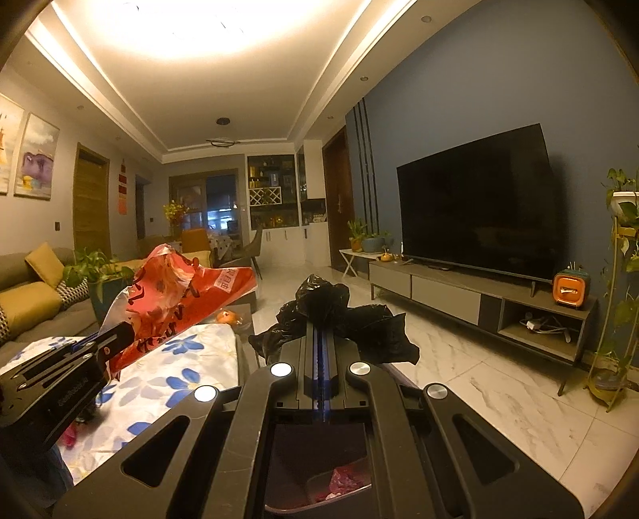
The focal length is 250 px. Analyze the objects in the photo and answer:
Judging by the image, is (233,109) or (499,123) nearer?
(499,123)

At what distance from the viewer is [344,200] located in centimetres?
373.2

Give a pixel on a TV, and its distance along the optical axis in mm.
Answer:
(475, 208), 1303 mm

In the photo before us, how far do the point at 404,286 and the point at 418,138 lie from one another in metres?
1.279

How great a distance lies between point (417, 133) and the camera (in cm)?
182.8

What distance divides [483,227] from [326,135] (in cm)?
345.0

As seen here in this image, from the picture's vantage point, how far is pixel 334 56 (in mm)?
1938

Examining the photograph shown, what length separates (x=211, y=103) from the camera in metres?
2.600

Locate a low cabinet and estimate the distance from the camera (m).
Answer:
(479, 300), 1.102 m

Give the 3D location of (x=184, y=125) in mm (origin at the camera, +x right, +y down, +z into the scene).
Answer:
(-2113, -2163, 3029)

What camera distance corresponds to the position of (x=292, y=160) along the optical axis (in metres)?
4.773

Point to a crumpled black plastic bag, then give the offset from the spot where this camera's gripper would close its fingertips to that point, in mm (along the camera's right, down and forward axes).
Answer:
[340, 311], offset (9, -13, -14)

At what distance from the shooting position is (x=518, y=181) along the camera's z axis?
3.134 ft

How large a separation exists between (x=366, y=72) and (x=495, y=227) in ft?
6.763

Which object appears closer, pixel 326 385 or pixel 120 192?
pixel 326 385

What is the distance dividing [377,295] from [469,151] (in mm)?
1614

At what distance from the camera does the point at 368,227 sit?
120.15 inches

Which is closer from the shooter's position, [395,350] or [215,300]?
[395,350]

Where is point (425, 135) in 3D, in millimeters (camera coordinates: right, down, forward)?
(893, -1062, 1739)

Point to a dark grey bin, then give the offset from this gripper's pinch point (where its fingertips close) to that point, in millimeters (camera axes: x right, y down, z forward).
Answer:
[320, 443], offset (1, 294, 235)

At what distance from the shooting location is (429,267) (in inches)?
70.97
